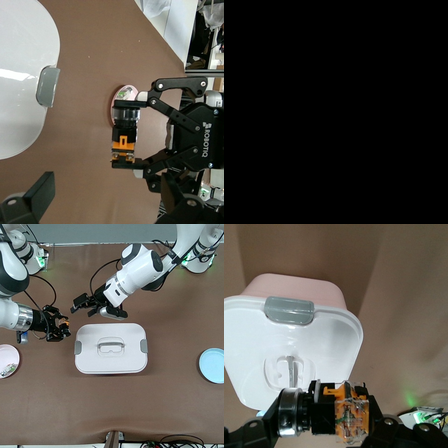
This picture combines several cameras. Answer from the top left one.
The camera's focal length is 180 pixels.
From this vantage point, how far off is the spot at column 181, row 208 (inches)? 3.8
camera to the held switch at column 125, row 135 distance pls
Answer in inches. 8.0
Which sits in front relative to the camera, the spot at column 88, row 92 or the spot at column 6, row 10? spot at column 6, row 10
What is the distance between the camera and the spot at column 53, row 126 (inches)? 19.0
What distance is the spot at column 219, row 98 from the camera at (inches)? 8.7
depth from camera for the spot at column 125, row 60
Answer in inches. 27.0
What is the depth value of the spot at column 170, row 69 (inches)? 39.6
